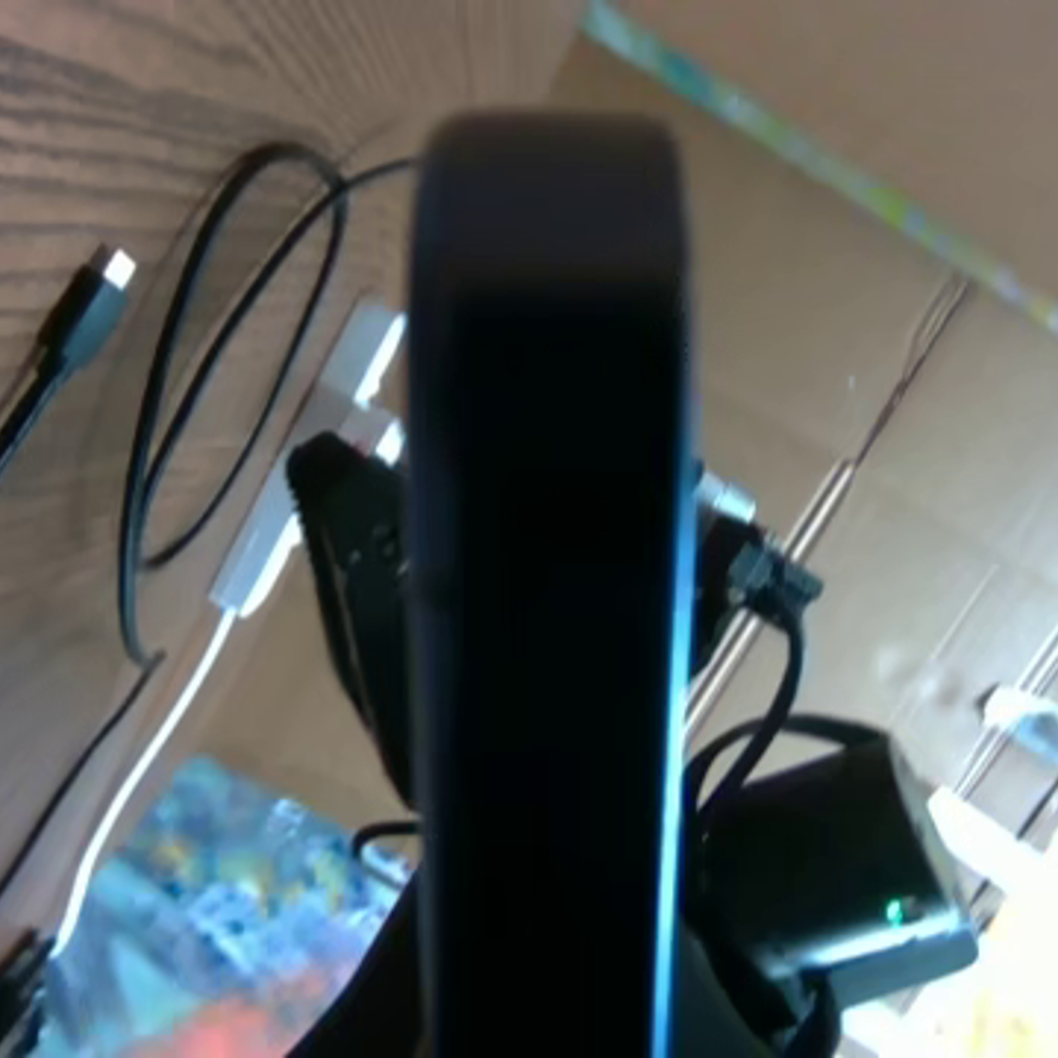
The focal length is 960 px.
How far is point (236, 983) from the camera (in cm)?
108.3
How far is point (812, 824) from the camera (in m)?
0.278
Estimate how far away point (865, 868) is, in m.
0.268
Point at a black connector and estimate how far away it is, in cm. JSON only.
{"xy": [74, 333], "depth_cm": 21.0}
